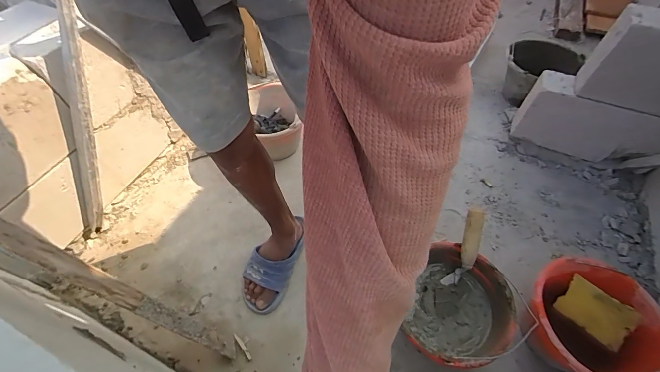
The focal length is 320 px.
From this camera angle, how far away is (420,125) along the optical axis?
0.15 meters

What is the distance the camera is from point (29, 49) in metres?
0.65

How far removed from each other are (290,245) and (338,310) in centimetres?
61.7

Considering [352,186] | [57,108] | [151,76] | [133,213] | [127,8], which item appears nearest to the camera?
[352,186]

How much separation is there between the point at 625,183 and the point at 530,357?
1.944 feet

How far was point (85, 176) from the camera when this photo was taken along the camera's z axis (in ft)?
2.57

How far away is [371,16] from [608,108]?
3.223ft

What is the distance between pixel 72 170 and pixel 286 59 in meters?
0.66

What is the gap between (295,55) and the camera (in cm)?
42.5

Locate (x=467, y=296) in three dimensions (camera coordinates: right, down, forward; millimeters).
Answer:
(300, 242, 700)

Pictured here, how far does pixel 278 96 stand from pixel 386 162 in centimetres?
99.5

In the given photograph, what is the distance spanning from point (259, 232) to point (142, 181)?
405mm

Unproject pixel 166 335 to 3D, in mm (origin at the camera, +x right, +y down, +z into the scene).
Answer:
(-378, 346, 742)

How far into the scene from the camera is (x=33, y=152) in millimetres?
684

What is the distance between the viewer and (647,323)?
60.6cm

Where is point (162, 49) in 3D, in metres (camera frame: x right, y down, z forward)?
(-0.199, -0.163, 0.382)

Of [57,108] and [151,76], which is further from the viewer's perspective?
[57,108]

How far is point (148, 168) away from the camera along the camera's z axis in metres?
0.99

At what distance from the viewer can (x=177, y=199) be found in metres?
0.96

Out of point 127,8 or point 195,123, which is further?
point 195,123

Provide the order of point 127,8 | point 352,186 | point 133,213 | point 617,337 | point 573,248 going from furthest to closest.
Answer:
point 133,213 → point 573,248 → point 617,337 → point 127,8 → point 352,186

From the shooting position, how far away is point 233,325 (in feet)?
2.48

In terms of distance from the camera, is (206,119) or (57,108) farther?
(57,108)
